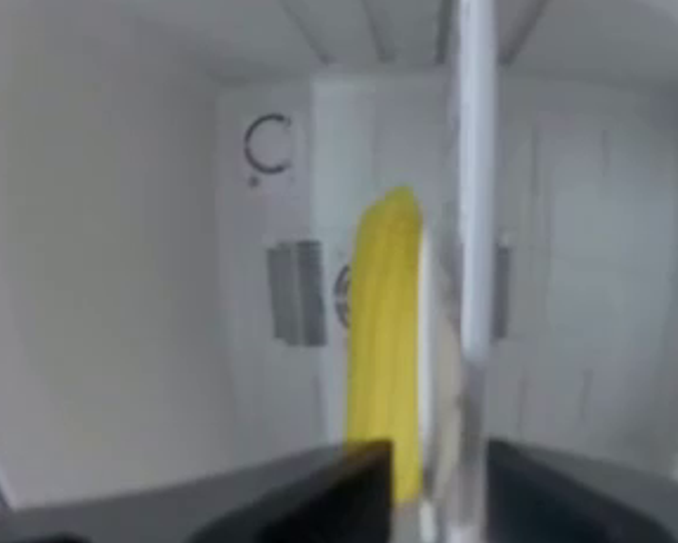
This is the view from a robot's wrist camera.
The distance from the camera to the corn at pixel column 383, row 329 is 132 mm.
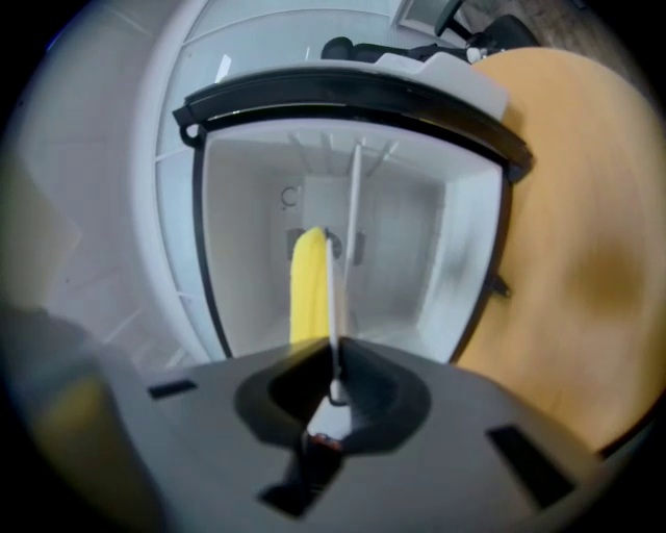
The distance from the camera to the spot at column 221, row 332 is 214 mm.
